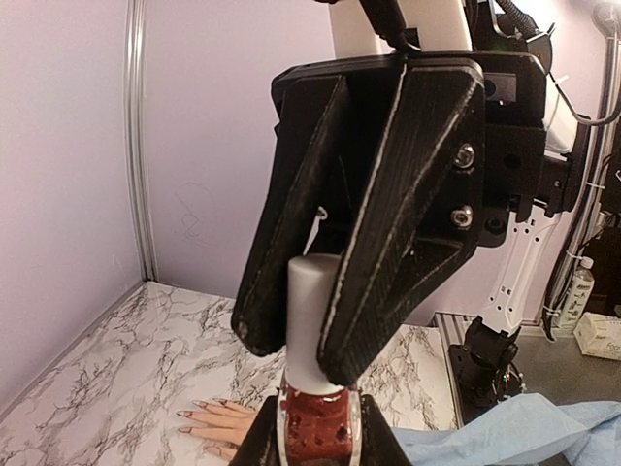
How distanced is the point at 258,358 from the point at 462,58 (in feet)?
1.842

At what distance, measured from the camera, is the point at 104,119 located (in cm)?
56.2

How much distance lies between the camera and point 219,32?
0.549 m

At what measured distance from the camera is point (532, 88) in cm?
8.1

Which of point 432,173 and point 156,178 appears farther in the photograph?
point 156,178

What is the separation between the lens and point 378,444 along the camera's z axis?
66mm

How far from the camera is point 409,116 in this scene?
0.234 feet

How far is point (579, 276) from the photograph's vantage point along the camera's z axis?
23.51 inches

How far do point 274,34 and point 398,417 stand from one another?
2.309ft

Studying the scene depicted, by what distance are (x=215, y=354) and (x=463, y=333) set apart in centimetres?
51.6

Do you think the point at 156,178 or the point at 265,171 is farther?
the point at 156,178

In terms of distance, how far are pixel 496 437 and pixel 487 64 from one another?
1.488ft

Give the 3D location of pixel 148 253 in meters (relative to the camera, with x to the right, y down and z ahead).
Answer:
(-0.431, 0.038, 0.768)

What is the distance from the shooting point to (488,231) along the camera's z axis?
0.107 metres

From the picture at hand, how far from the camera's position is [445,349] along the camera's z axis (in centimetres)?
59.3

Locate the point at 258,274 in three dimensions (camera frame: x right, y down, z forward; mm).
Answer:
(-12, 7, 68)

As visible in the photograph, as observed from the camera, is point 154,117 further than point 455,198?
Yes
